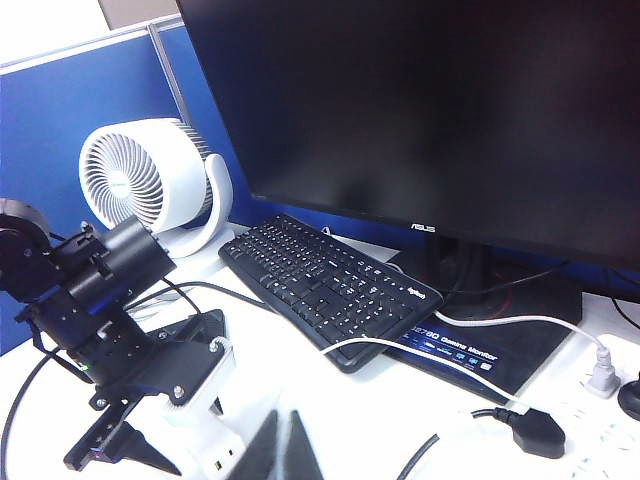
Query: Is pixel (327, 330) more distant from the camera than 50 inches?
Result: No.
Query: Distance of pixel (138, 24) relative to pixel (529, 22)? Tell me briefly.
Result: The estimated distance from pixel (138, 24) to pixel (529, 22) is 30.4 inches.
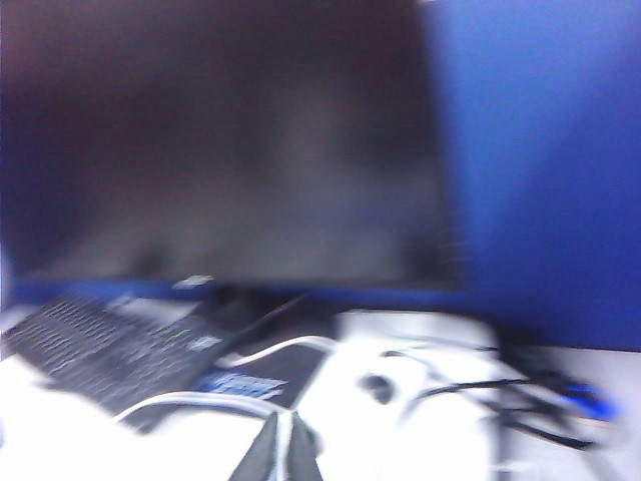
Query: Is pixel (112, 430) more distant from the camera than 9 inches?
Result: Yes.
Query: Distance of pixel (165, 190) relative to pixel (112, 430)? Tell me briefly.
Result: The estimated distance from pixel (165, 190) to pixel (112, 430) is 11.8 inches.
